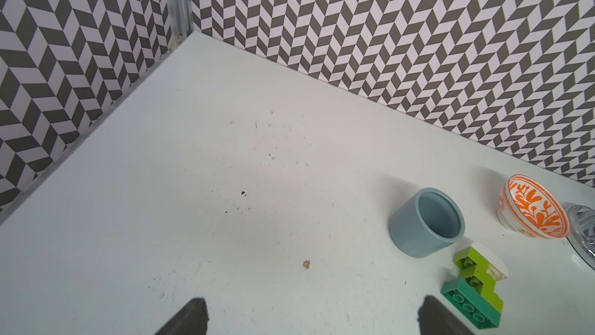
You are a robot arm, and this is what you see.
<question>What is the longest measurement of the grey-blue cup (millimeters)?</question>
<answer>99 mm.</answer>
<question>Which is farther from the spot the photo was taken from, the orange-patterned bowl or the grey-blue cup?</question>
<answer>The orange-patterned bowl.</answer>
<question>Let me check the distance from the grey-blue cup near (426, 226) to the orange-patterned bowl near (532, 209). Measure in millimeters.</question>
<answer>313 mm.</answer>
